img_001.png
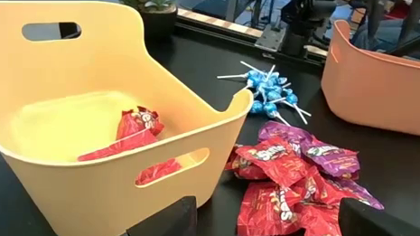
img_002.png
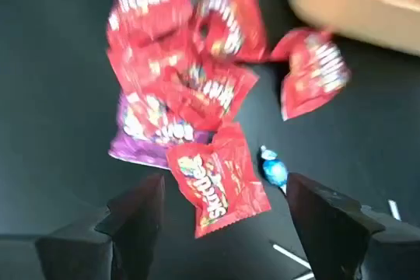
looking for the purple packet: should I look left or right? left
